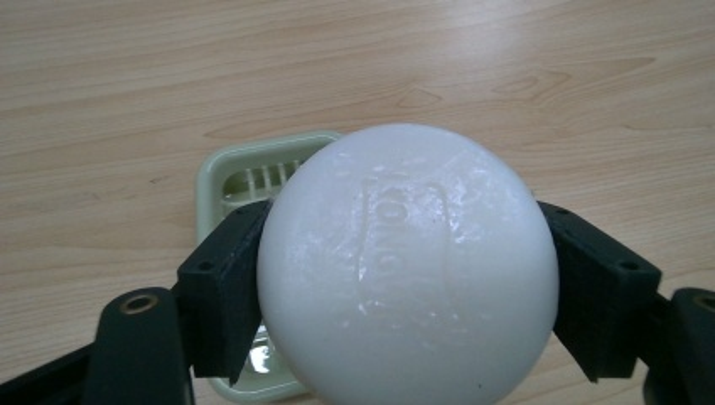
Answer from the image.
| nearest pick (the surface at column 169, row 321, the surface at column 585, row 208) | surface at column 169, row 321 |
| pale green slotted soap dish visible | yes |
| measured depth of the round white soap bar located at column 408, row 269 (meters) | 0.068 |
